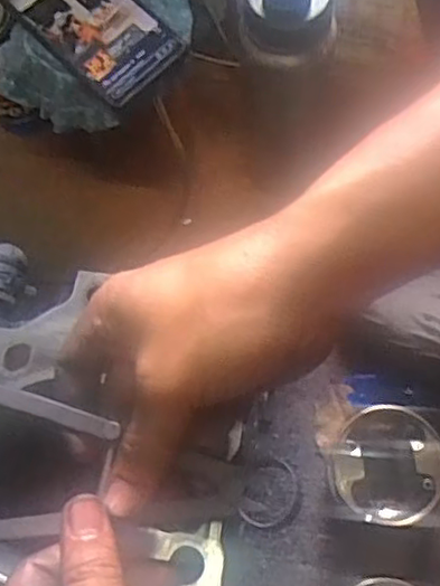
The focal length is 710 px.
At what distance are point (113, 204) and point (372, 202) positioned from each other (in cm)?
52.5

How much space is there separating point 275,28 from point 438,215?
0.307 m

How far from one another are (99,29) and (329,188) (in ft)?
1.210

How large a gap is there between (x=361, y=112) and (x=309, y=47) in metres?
0.238

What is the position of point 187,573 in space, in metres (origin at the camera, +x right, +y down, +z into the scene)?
(-0.014, 0.123, 0.315)

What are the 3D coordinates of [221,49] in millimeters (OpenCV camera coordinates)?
(1, -261, 753)

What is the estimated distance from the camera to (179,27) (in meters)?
0.571

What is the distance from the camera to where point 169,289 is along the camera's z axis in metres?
0.271

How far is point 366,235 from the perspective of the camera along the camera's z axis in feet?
0.860

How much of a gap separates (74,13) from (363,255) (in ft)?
1.328

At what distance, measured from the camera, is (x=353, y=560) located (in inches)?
23.97

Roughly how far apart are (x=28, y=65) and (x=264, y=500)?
446mm

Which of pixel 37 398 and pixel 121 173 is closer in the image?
pixel 37 398

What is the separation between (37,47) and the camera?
1.885 ft

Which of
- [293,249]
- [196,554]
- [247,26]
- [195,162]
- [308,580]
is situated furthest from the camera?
[195,162]

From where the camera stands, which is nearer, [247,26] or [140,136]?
[247,26]

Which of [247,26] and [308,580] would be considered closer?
[247,26]

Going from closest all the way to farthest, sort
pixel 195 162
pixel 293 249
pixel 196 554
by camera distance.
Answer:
pixel 293 249
pixel 196 554
pixel 195 162

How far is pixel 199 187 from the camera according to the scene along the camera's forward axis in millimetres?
735

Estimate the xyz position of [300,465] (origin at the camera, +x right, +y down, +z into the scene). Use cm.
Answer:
(7.2, 15.4, 63.4)

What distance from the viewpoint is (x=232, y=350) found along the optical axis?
0.851ft

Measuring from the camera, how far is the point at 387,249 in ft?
0.883

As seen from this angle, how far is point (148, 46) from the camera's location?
1.797 feet
